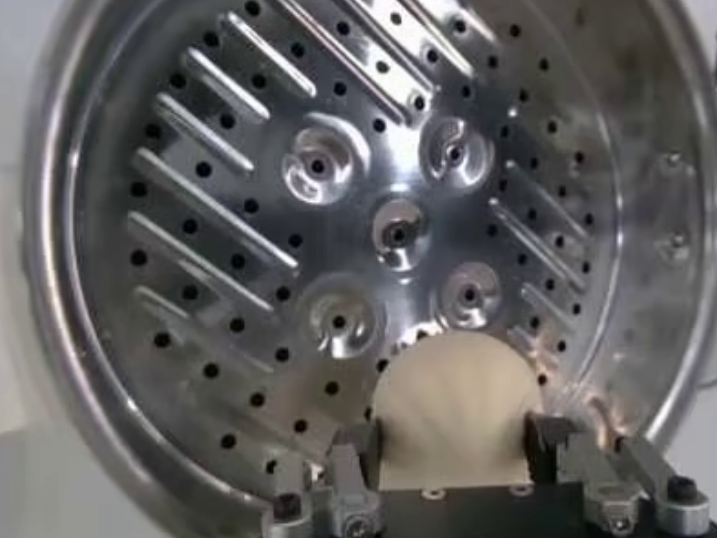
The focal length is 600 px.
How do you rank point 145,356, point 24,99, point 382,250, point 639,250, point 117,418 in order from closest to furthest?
1. point 117,418
2. point 145,356
3. point 382,250
4. point 639,250
5. point 24,99

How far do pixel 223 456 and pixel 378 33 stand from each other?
20.8 cm

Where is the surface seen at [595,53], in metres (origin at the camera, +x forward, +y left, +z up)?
(0.309, -0.125, 0.113)

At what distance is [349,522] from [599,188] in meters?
0.262

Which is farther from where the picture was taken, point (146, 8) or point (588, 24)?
point (588, 24)

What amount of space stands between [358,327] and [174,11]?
0.154 m

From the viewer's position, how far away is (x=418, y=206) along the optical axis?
0.298 metres

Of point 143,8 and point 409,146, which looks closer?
point 143,8

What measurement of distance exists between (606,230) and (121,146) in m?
0.255

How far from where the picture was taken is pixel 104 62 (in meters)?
0.226

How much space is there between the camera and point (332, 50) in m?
0.281

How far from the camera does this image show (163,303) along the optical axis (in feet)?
0.867

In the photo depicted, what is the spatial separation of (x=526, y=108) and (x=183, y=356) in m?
0.213

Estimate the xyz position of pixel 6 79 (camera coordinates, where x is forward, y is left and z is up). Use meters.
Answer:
(0.374, 0.202, 0.109)

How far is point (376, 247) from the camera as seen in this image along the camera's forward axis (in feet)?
0.957

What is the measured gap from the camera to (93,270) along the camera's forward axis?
249mm

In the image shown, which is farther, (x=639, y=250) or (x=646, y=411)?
(x=639, y=250)

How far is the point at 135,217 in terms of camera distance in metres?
0.258

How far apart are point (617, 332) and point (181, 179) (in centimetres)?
24.3

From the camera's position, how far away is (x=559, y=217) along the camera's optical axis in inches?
12.98

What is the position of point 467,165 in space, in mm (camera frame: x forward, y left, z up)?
(307, -57, 53)

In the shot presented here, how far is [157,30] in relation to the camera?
0.815 ft

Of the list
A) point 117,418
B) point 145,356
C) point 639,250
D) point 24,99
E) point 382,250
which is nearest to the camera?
point 117,418
